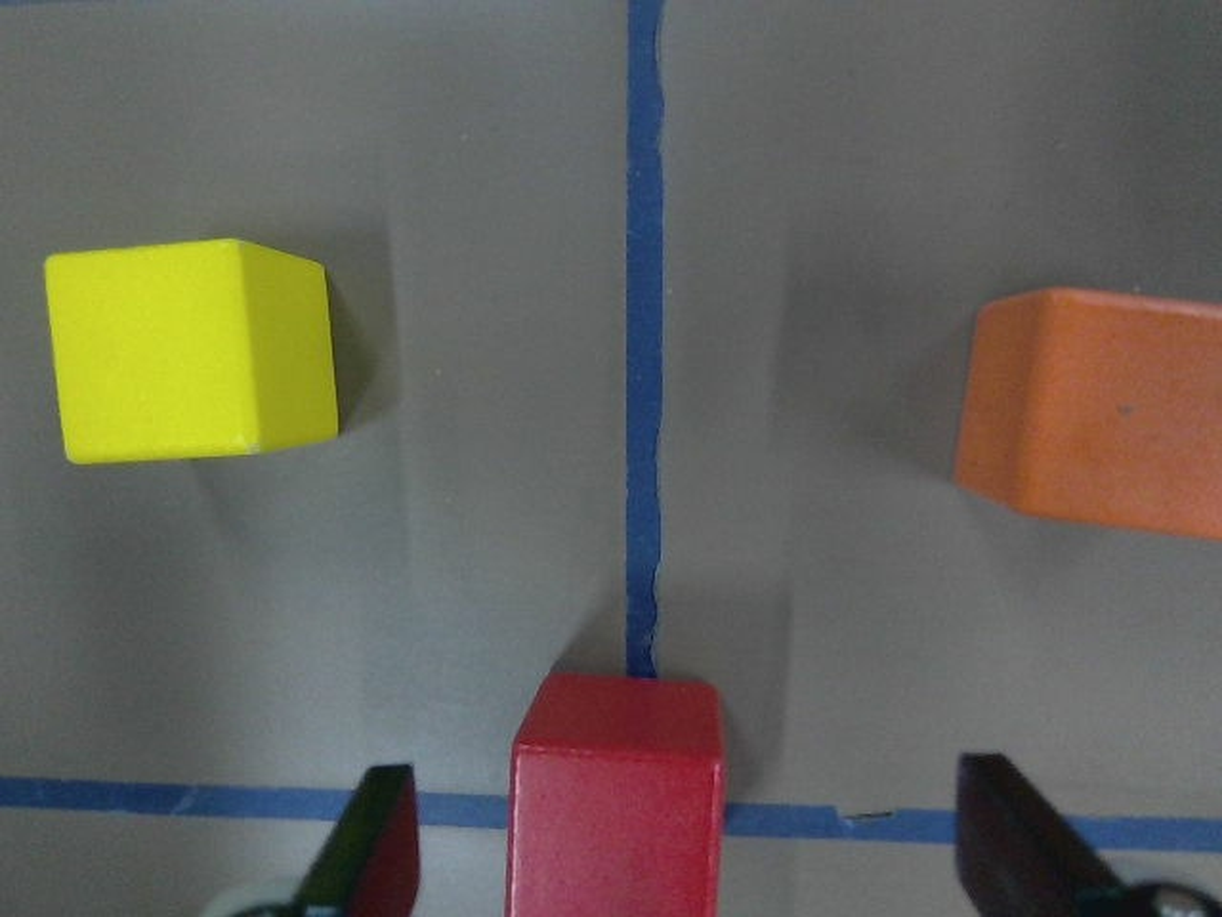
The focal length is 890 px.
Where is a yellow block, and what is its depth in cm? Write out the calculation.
Position in the image: (193, 344)
Opposite edges: (182, 243), (201, 456)
Apparent span = sqrt((201 - 182)^2 + (456 - 243)^2) = 214 px
Actual span ≈ 4.8 cm
Distance from the camera = focal length * actual span / apparent span = 890 * 4.8 / 214 = 20.0 cm
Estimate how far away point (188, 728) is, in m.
0.268
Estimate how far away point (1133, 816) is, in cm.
24.2
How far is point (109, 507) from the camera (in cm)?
26.3
